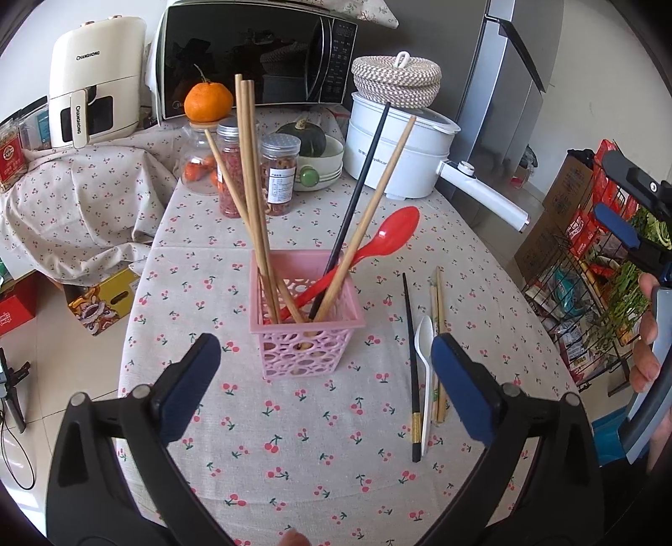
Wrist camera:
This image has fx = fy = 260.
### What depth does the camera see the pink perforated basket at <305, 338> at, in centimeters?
17.6 centimeters

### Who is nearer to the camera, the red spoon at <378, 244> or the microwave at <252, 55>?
The red spoon

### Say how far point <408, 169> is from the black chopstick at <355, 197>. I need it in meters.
0.302 meters

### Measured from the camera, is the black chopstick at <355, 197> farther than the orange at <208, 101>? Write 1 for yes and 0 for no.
0

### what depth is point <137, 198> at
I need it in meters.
0.434 meters

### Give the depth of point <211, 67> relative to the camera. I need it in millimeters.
353 millimeters

